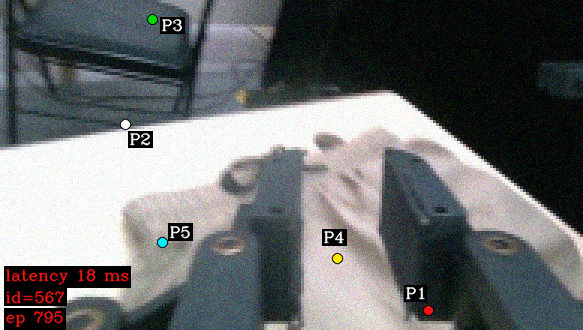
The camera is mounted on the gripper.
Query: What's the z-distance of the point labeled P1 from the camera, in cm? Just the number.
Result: 7.9
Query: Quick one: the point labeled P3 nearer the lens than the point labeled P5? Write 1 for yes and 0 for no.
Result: 0
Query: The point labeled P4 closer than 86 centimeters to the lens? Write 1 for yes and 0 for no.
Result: 1
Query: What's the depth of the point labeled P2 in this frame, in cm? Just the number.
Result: 138.6
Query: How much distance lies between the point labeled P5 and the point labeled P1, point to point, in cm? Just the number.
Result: 25.9
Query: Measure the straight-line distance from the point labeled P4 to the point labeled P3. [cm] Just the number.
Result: 106.6
